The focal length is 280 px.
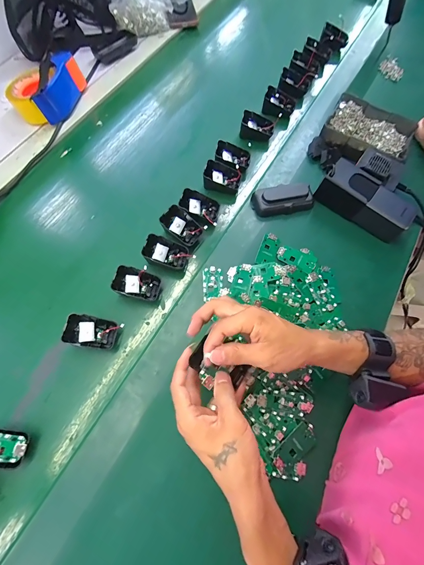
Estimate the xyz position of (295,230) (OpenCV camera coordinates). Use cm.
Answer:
(14.9, -9.1, 50.4)

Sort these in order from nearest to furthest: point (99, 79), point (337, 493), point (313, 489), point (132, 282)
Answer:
point (337, 493) < point (313, 489) < point (132, 282) < point (99, 79)

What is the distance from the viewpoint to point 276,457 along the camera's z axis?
359 millimetres

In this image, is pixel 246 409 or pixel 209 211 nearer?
pixel 246 409

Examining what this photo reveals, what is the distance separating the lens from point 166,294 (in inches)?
18.09

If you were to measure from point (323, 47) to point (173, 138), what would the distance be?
43.1 centimetres

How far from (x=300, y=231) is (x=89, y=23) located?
764mm

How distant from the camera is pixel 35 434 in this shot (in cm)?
38.7

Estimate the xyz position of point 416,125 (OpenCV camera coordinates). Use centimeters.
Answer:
(40.7, -31.2, 56.5)

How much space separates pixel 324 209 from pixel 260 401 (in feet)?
1.177

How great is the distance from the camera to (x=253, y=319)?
0.304 meters

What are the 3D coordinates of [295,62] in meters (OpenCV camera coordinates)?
(0.187, -0.495, 0.641)

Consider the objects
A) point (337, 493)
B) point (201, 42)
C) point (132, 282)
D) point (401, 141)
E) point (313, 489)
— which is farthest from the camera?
point (201, 42)

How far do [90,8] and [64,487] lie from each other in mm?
1018

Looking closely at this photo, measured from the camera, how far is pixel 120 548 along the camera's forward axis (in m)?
0.336

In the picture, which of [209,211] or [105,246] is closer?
[209,211]

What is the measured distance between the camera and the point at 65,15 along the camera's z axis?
0.715 metres

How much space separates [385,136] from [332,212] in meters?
0.202

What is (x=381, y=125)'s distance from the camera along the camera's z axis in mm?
576

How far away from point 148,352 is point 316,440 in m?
0.260

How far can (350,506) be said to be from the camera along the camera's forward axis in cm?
28.6

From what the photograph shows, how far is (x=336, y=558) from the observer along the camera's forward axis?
9.57 inches

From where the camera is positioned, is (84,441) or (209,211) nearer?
(84,441)
